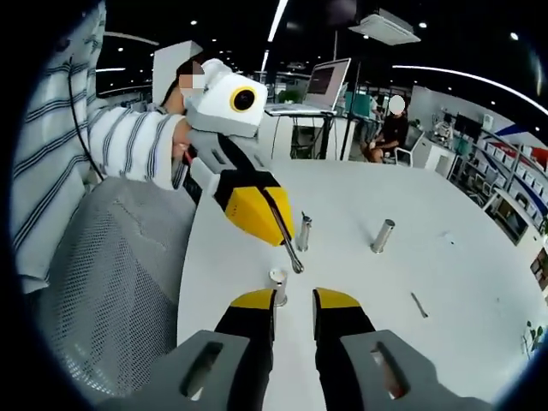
Query: please estimate depth for pixel (304, 80)
Reply in plain English.
Result: The depth of pixel (304, 80) is 418.2 cm.
Query: please estimate depth for pixel (424, 121)
Reply in plain English.
Result: The depth of pixel (424, 121) is 361.9 cm.
Query: please estimate depth for pixel (177, 196)
Reply in plain English.
Result: The depth of pixel (177, 196) is 32.2 cm.
Query: please estimate depth for pixel (294, 344)
Reply in plain English.
Result: The depth of pixel (294, 344) is 16.5 cm.
Query: please estimate depth for pixel (278, 357)
Reply in plain English.
Result: The depth of pixel (278, 357) is 15.1 cm.
Query: please estimate depth for pixel (332, 98)
Reply in plain English.
Result: The depth of pixel (332, 98) is 59.2 cm.
